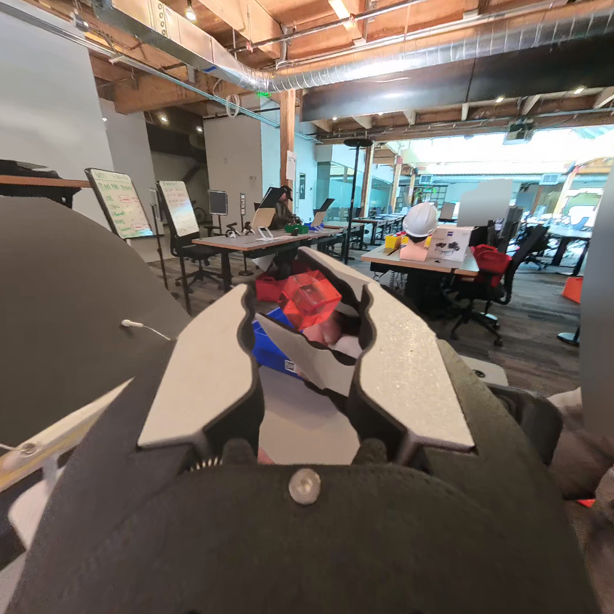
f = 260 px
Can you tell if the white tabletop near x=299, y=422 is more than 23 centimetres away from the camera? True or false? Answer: True.
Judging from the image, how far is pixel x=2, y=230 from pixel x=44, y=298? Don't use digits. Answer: Fifteen centimetres.
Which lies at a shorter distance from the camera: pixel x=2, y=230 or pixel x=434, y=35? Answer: Pixel x=2, y=230.
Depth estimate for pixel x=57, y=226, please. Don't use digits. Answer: Forty-four centimetres.
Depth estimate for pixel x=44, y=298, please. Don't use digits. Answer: Thirty-four centimetres.
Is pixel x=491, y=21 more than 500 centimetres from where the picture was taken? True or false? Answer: False.
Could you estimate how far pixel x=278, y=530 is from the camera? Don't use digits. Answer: Four centimetres.
